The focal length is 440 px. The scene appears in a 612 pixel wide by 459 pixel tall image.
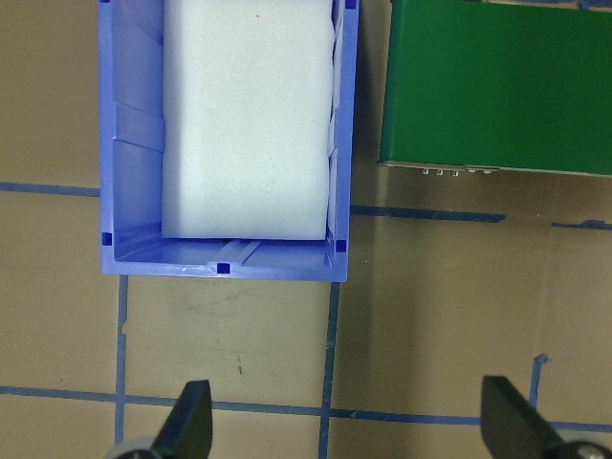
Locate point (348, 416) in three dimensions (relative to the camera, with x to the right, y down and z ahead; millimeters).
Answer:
(45, 216, 512)

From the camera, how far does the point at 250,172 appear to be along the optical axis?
17.82 inches

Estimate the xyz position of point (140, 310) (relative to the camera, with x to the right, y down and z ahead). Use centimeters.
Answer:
(-19.3, 9.2, 50.4)

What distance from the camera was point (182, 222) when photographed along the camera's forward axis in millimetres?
455

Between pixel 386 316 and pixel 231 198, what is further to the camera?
pixel 386 316

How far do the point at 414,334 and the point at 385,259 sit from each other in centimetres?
9.2

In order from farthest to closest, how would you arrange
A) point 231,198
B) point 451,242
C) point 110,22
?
1. point 451,242
2. point 231,198
3. point 110,22

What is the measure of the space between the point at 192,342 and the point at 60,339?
6.04 inches

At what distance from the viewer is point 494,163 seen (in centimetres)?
40.9

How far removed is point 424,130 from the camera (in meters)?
0.41

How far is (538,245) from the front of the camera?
1.604 ft

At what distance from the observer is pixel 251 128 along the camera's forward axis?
449mm

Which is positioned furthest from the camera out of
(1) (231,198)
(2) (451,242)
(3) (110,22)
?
(2) (451,242)

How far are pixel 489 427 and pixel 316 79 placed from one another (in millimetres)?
377

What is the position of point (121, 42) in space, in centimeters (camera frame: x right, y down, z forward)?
(-15.3, -15.3, 36.0)

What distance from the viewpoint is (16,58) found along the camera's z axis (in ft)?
1.57

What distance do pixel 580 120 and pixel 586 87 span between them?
3.0 cm

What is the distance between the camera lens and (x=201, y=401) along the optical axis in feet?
0.42

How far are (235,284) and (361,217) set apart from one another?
0.526 ft

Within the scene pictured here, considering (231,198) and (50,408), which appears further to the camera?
(50,408)

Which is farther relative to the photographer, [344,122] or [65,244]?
[65,244]

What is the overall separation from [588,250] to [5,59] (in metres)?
0.67

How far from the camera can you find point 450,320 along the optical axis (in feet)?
1.64
